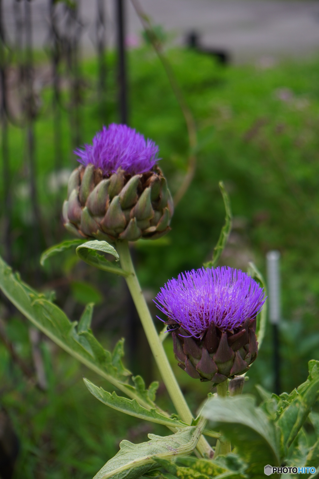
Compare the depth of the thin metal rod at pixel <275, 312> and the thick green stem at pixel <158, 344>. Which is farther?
The thin metal rod.
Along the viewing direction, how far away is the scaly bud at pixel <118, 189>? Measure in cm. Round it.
It's 87 cm away.
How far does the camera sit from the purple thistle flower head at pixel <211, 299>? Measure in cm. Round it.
76 cm or so.
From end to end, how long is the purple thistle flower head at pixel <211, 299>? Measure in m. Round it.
Around 0.11 m long.
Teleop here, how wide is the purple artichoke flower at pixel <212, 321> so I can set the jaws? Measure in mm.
My estimate is 114 mm.
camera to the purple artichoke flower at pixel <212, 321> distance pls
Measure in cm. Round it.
76 cm from the camera.
